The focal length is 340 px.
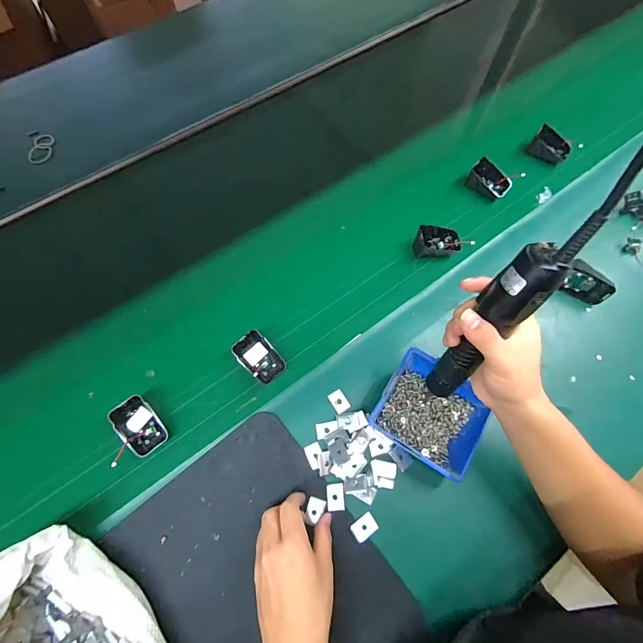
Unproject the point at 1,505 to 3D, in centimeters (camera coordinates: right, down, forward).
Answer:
(-39.9, 22.9, 42.6)

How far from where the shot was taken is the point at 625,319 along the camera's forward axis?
498mm

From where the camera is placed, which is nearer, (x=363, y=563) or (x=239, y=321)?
(x=363, y=563)

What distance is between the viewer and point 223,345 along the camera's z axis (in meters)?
0.515

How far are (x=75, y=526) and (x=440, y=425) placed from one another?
0.435 metres

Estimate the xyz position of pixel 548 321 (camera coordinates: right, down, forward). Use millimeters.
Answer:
(335, 0, 505)

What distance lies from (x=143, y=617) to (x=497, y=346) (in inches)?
17.23

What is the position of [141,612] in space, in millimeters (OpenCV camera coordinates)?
(-183, 297, 350)

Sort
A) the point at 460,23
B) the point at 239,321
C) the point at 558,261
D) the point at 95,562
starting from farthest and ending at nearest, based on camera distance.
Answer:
the point at 460,23 → the point at 239,321 → the point at 95,562 → the point at 558,261

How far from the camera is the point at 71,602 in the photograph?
1.149 ft

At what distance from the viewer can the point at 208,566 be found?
384 mm

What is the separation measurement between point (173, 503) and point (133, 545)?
0.056 metres

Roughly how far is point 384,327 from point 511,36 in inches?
44.90

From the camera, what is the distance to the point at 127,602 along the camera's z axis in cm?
35.1

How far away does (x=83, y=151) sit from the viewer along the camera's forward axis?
84.6 centimetres

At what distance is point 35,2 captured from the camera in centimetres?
153.1

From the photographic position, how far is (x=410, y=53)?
5.633 ft

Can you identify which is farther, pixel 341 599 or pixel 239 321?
pixel 239 321

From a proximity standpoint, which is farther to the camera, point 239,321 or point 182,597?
point 239,321

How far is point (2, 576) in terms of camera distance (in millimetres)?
318

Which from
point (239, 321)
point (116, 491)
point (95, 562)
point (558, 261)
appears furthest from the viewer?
point (239, 321)

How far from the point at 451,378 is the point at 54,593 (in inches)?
18.55

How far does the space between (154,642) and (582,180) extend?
884 millimetres
